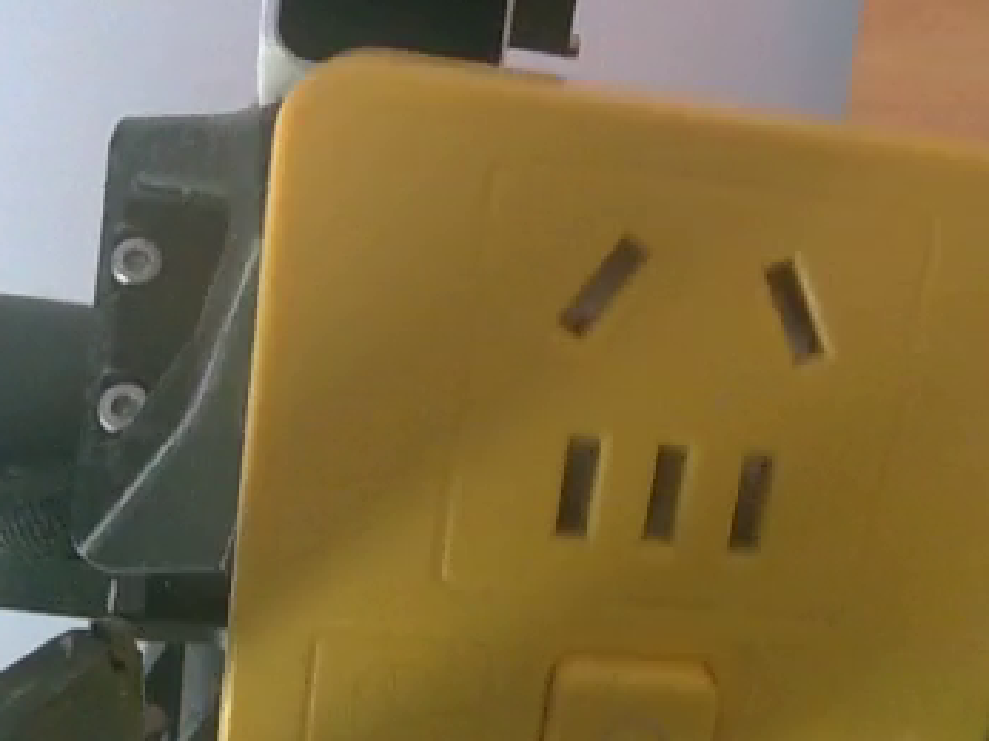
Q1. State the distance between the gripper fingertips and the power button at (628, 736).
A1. ~0.015 meters

